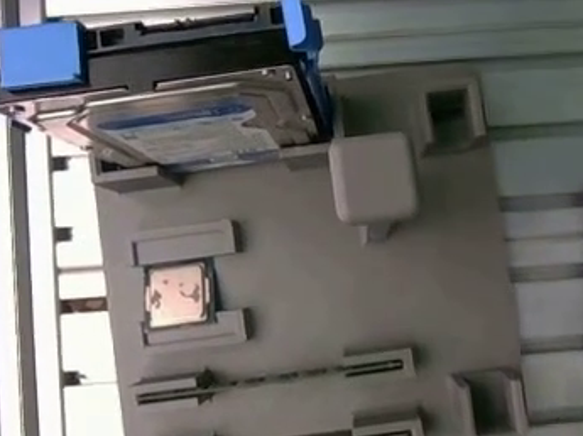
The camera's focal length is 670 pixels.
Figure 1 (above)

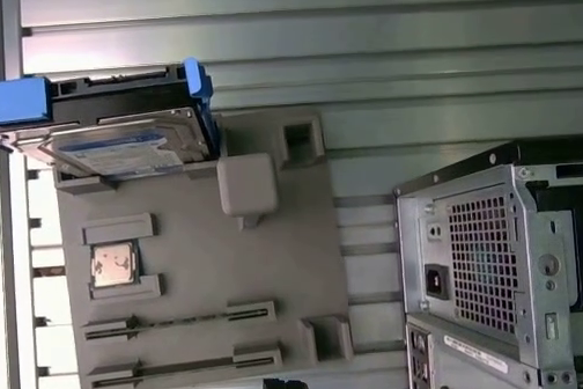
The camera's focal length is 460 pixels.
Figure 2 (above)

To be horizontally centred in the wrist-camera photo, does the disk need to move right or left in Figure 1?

Right

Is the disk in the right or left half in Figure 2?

Left

